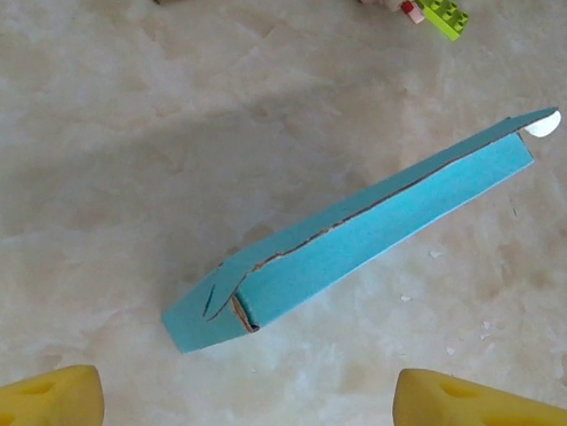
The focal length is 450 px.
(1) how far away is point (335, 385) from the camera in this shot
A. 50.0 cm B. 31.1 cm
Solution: B. 31.1 cm
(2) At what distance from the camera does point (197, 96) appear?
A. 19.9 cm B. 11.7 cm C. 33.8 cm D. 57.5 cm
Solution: C. 33.8 cm
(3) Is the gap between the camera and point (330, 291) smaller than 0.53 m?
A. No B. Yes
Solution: B. Yes
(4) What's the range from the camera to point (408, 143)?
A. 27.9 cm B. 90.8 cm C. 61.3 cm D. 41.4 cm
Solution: D. 41.4 cm
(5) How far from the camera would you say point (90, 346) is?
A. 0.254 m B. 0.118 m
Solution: A. 0.254 m
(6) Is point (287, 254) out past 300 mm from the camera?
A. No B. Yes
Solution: A. No
